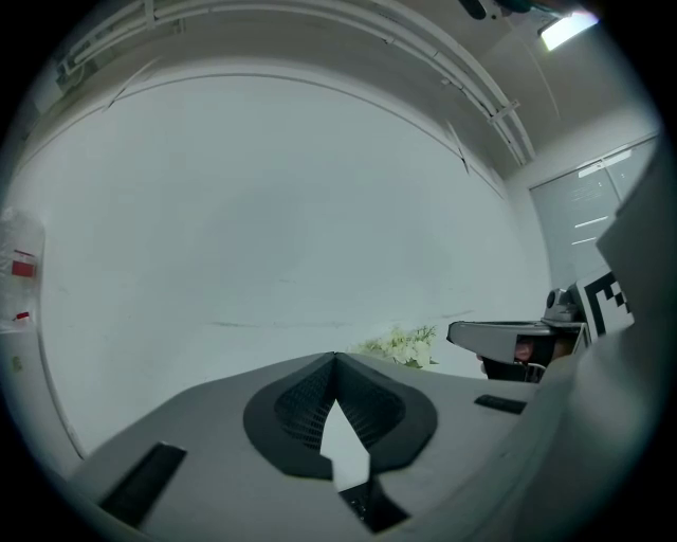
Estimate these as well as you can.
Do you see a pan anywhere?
No.
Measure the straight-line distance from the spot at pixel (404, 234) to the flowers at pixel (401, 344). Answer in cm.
roughly 37.7 centimeters
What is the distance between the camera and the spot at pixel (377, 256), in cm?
Its depth is about 49.4 centimeters.
